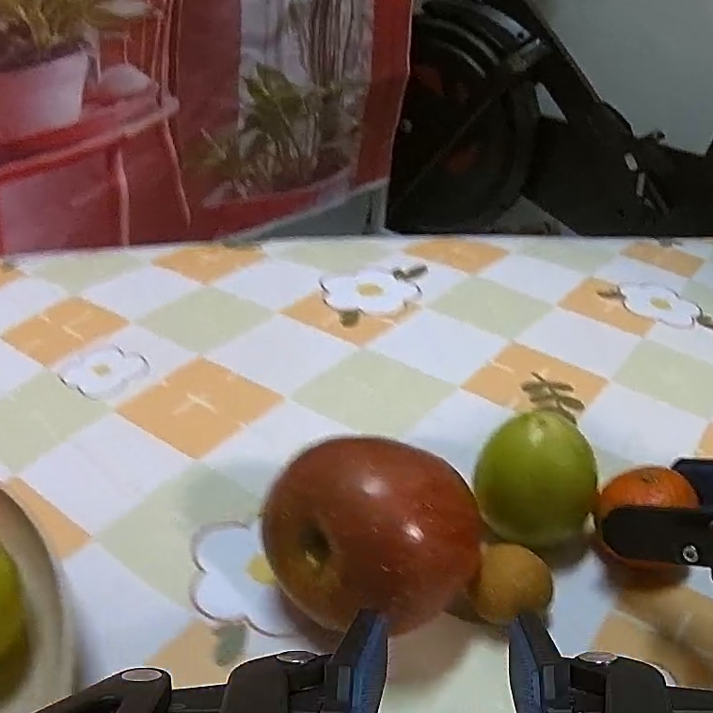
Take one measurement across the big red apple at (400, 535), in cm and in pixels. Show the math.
Physical size ≈ 6.4 cm
Edge pixels: (262, 525), (479, 542)
Size in pixels = sqrt((479 - 262)^2 + (542 - 525)^2) = 218 px
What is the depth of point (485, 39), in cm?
111.1
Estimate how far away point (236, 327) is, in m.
0.34
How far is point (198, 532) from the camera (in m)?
0.24
